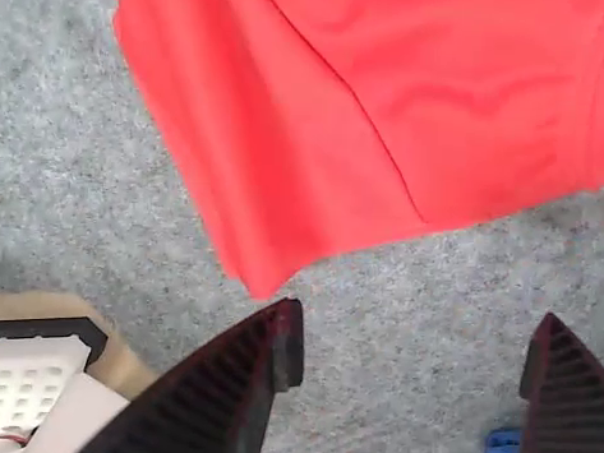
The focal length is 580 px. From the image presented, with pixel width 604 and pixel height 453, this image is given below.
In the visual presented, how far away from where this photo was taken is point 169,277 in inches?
9.19

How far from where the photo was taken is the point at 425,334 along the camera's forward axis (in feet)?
0.790

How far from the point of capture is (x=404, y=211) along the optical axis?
212 mm

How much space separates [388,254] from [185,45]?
4.17 inches

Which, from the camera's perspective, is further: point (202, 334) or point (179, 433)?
point (202, 334)

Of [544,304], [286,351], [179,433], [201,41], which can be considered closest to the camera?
[179,433]

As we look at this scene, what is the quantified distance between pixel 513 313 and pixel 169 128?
0.502ft

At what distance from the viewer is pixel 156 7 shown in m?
0.182

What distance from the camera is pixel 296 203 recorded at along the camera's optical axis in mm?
213

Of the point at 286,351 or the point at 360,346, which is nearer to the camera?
the point at 286,351

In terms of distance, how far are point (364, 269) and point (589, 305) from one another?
93 millimetres

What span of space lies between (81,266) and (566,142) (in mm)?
185

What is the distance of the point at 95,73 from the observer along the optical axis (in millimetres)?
198

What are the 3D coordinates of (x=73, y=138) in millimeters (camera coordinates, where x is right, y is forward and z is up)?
(-81, 209, 31)

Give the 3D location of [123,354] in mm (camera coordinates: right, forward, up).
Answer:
(-76, 252, -54)

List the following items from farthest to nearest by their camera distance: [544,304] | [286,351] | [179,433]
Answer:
1. [544,304]
2. [286,351]
3. [179,433]

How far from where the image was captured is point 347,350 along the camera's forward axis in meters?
0.246

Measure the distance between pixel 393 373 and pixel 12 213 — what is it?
0.166 meters

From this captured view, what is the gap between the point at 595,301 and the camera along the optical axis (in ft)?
0.756

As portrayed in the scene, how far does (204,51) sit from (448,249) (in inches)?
4.53

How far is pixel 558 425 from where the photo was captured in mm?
89

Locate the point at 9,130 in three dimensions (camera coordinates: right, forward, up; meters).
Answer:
(-0.103, 0.209, 0.034)
